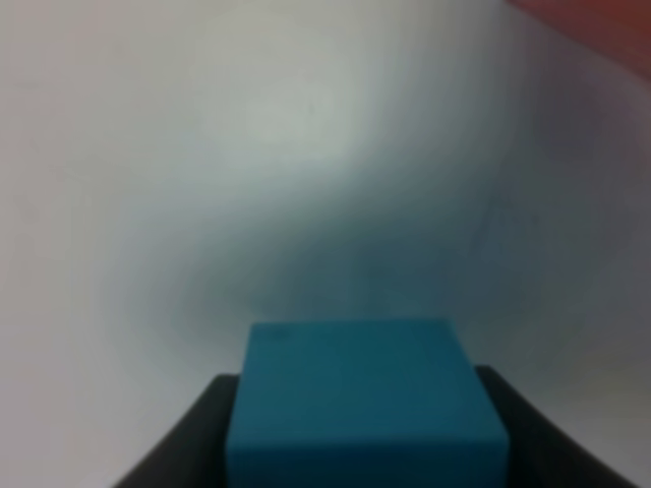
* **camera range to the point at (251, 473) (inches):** 4
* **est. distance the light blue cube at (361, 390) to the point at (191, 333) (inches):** 3
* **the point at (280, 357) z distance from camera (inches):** 4
